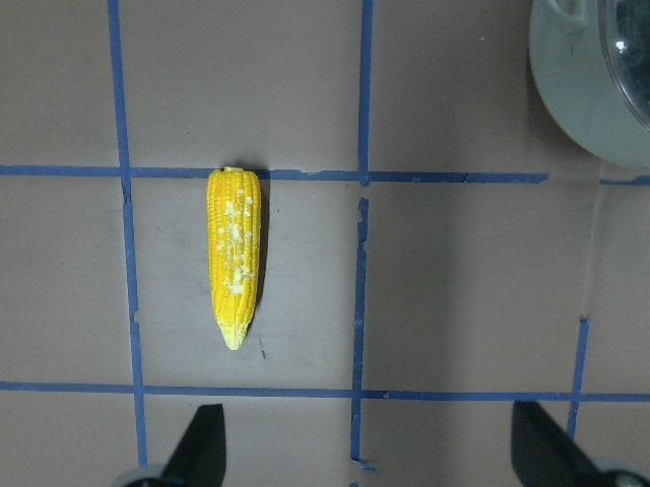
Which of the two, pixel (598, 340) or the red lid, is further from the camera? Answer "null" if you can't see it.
null
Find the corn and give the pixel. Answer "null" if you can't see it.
(235, 259)
